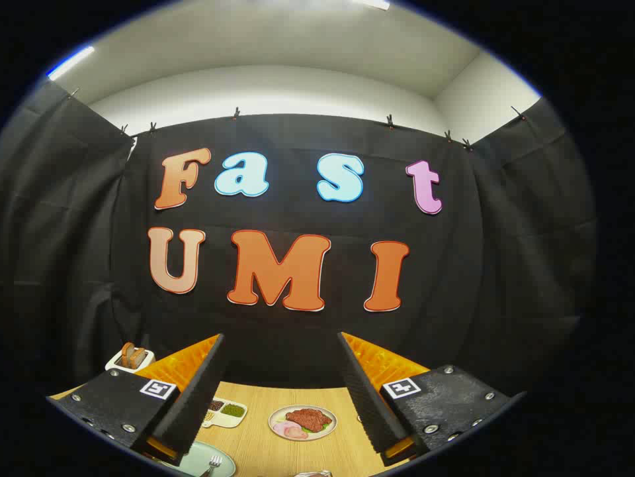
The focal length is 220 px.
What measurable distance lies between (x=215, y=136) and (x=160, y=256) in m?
0.669

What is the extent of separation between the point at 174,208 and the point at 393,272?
3.070 feet

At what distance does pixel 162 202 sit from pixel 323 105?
3.075 ft

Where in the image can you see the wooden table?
(265, 450)

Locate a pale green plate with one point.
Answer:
[196, 460]

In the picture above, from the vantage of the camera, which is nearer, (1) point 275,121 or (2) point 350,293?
(2) point 350,293

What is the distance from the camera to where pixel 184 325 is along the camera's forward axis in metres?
0.710

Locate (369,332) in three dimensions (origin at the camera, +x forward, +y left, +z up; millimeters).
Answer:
(753, -215, -412)

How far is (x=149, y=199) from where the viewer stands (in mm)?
755

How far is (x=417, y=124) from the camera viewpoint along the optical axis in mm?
930

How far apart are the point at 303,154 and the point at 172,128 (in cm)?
74.4

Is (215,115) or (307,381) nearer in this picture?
(307,381)

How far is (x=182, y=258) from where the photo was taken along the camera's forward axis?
2.414ft

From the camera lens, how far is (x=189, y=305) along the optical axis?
71.9 centimetres

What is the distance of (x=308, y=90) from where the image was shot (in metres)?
0.918

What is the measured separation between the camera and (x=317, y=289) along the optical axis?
2.463ft

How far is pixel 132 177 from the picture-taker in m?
0.754

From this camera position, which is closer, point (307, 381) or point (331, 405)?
point (331, 405)

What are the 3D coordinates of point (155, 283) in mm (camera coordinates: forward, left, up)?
(721, 689, -222)
